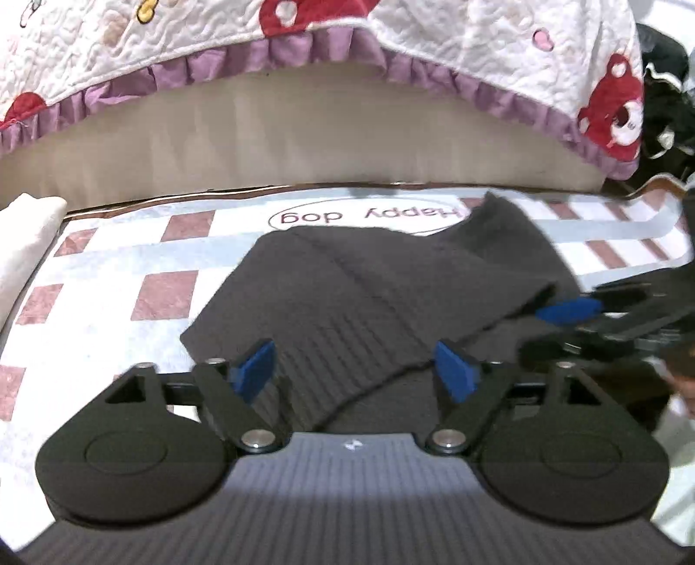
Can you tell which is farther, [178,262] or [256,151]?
[256,151]

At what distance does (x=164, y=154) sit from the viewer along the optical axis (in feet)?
1.40

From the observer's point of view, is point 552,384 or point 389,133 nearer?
point 552,384

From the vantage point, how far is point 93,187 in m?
0.43

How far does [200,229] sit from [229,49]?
251mm

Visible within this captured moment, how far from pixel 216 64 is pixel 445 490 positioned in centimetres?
48.1

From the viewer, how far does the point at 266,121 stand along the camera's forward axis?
42.6 cm

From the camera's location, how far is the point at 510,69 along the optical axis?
38.0cm

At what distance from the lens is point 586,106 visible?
1.422 ft

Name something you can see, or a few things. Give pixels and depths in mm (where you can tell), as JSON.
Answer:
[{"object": "checked mat", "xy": [130, 282], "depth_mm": 278}, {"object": "dark sweater", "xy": [381, 287]}, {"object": "bed", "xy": [304, 134], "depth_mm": 447}]

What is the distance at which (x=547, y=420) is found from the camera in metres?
0.06

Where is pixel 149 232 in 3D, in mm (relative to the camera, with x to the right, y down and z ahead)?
(-256, -43, 353)

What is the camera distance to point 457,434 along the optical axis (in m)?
0.06

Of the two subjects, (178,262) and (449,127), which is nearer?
(178,262)

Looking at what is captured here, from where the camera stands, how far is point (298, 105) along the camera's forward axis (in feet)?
1.37

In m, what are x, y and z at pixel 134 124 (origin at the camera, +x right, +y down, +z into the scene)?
(-0.338, -0.221, 0.385)

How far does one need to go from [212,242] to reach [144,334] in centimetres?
14.1

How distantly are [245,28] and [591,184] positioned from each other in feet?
2.35
